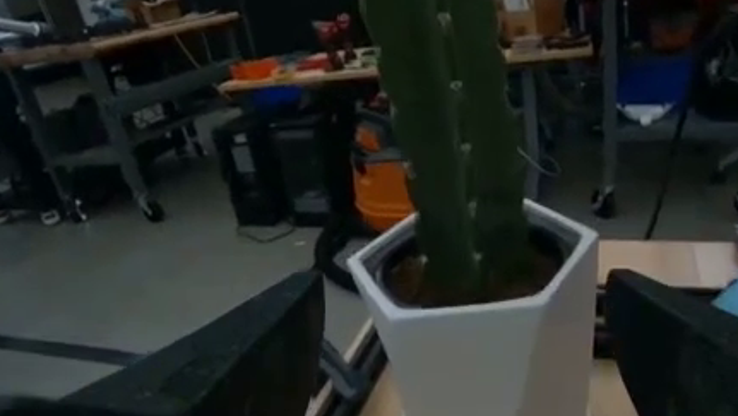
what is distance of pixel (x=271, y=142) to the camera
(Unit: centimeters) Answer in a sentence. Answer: In this image, the depth of pixel (x=271, y=142) is roughly 285.6 centimeters.
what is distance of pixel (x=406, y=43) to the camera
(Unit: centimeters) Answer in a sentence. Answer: In this image, the depth of pixel (x=406, y=43) is roughly 26.0 centimeters.
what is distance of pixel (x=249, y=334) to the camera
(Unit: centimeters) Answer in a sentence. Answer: In this image, the depth of pixel (x=249, y=334) is roughly 7.9 centimeters.
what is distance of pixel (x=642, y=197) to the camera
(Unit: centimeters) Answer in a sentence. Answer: In this image, the depth of pixel (x=642, y=197) is roughly 249.3 centimeters.
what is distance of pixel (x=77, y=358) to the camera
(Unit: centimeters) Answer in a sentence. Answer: In this image, the depth of pixel (x=77, y=358) is roughly 217.8 centimeters.
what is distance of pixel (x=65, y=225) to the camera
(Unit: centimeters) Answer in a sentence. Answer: In this image, the depth of pixel (x=65, y=225) is roughly 355.9 centimeters.
